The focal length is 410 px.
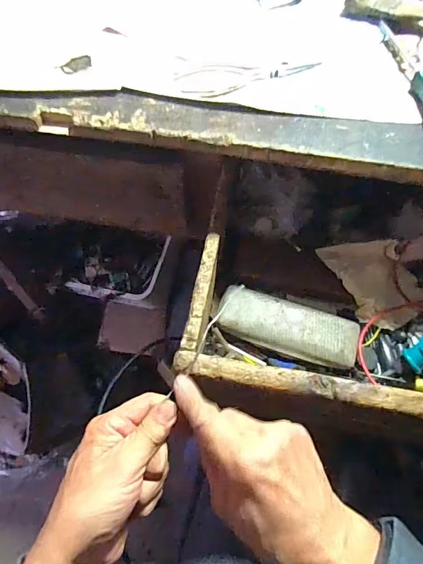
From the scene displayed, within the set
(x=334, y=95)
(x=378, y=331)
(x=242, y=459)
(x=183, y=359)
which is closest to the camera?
(x=242, y=459)

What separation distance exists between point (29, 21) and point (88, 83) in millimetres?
154

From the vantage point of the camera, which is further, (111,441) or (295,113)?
(295,113)

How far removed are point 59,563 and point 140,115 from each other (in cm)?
36.0

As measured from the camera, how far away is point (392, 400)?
1.108ft

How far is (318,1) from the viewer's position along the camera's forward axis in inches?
18.54

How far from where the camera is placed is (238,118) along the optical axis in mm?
378

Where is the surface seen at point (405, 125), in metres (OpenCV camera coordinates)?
(0.184, -0.148, 0.378)

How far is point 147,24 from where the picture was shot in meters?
0.449

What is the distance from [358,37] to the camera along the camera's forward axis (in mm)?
442

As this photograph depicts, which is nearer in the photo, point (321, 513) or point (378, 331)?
point (321, 513)

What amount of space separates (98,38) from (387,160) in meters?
0.339

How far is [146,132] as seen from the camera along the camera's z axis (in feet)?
1.223

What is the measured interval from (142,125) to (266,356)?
0.898ft

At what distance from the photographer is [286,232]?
473mm

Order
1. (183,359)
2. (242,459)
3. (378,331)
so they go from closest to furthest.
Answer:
(242,459) → (183,359) → (378,331)

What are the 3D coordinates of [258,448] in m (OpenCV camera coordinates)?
(0.032, 0.112, 0.283)

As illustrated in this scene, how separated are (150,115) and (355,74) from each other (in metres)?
0.219

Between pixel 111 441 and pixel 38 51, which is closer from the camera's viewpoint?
pixel 111 441

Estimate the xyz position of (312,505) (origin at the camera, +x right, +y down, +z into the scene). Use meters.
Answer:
(0.068, 0.150, 0.284)

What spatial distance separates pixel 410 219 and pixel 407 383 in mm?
188

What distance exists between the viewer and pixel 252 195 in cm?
46.3

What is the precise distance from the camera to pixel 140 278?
2.778ft
